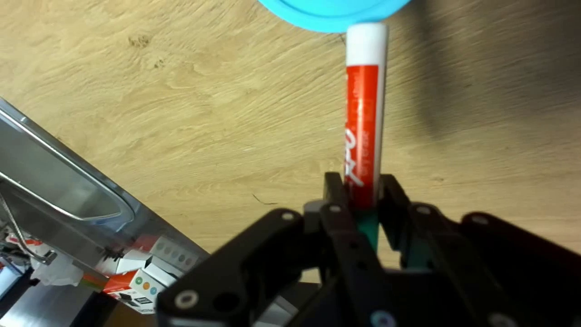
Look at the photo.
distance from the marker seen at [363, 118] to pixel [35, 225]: 43.1 inches.
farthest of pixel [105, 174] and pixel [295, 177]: Pixel [105, 174].
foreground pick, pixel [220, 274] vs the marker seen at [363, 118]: Pixel [220, 274].
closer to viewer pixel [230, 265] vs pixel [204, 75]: Pixel [230, 265].
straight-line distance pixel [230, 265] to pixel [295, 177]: 12.6 inches.
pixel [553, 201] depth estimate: 12.1 inches.
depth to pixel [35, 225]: 36.3 inches.
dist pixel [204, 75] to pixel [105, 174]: 13.9 inches.
